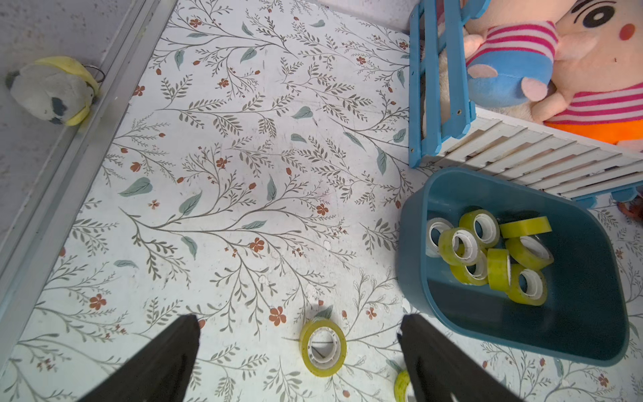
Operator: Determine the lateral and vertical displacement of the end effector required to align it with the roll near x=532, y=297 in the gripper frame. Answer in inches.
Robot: right by 11.2 in, then down by 5.6 in
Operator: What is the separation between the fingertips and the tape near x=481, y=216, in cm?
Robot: around 32.0 cm
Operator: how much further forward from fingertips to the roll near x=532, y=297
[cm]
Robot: around 13.6 cm
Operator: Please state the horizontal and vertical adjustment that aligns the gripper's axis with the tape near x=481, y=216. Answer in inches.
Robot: right by 9.4 in, then down by 2.8 in
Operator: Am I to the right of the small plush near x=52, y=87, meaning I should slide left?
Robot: yes
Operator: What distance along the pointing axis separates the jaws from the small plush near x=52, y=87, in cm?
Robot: around 21.1 cm
